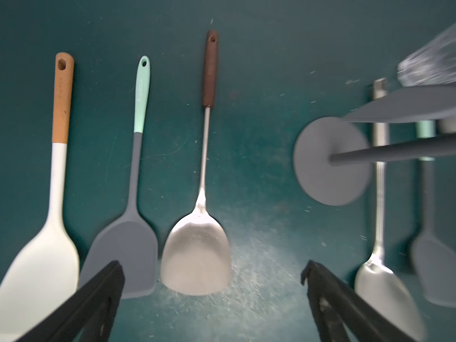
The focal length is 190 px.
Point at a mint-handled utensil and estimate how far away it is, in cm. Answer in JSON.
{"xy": [125, 242], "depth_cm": 27.0}
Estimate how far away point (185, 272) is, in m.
0.279
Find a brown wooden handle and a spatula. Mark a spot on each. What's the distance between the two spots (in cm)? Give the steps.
Brown wooden handle: at (64, 59), depth ≈ 27.7 cm
Spatula: at (38, 285), depth ≈ 25.6 cm
Offset across the image ≈ 29.5 cm
Depth offset = 27.7 - 25.6 = 2.1 cm
Distance = √(offset across the image² + depth offset²) = √(29.5² + 2.1²) = 29.6 cm
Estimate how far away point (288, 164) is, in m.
0.312
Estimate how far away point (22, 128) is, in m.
0.276
